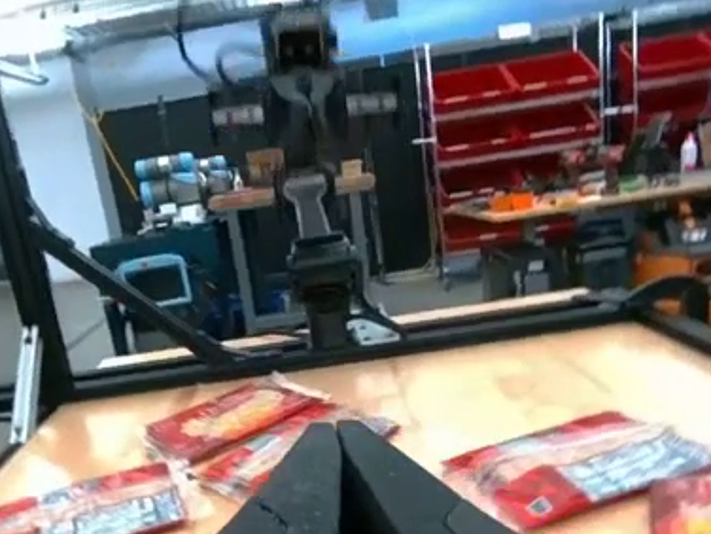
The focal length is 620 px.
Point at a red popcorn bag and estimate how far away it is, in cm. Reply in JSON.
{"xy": [254, 406], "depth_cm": 63.2}
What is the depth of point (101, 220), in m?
5.15
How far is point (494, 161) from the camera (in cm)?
402.7
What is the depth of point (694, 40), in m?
3.92
